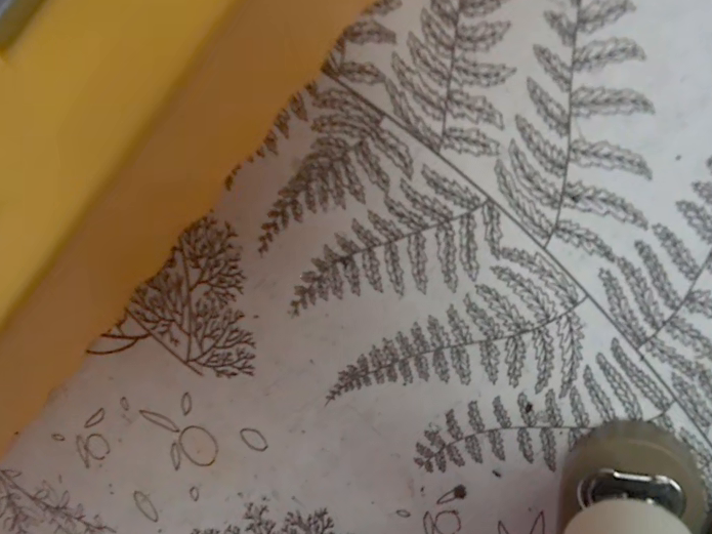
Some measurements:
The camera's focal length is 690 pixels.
> At what distance from the camera does the spot at (71, 214) appear in cm? Digits only.
7.5
> What's the camera depth reading for the spot at (445, 270) in cm? Digits only.
13.0
> For this image, determine the depth of the spot at (233, 447). Give it in cm. Digits only.
15.8
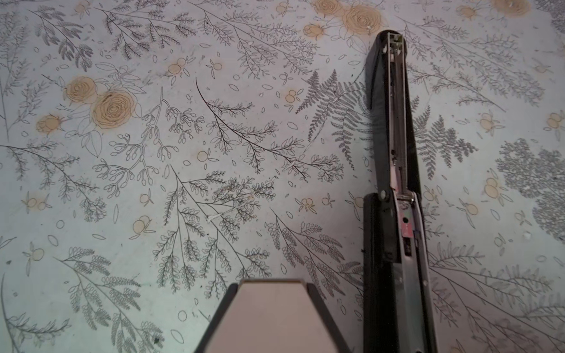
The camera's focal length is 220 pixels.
> At what distance from the camera does the spot at (403, 125) appear in cm? Digits only.
16.8
> What's the camera depth reading for the spot at (433, 62) in cm? Digits only.
22.3
> For this image, determine the depth of the spot at (281, 195). Give it in cm. Digits only.
17.4
